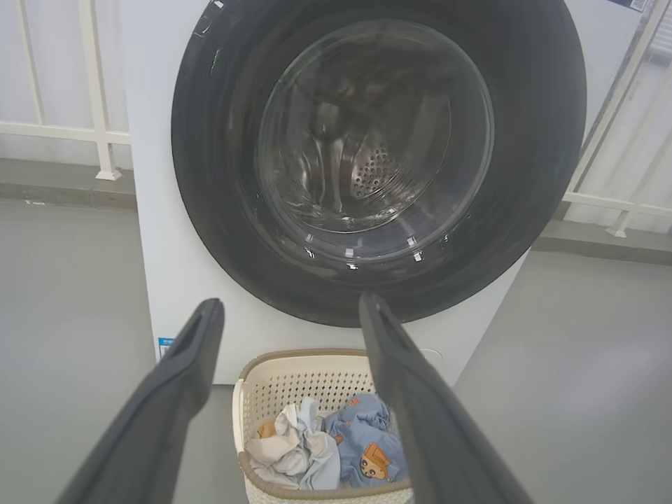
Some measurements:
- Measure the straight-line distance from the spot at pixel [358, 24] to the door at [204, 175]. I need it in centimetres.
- Roughly 23.5 centimetres.
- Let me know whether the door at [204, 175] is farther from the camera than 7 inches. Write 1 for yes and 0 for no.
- 1
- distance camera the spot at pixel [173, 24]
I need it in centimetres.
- Roughly 32.4 centimetres.
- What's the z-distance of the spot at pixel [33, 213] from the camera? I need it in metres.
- Roughly 1.015 metres.
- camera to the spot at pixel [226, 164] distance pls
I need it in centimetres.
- Roughly 39.8 centimetres.
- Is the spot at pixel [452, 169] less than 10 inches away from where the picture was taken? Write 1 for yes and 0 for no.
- 0
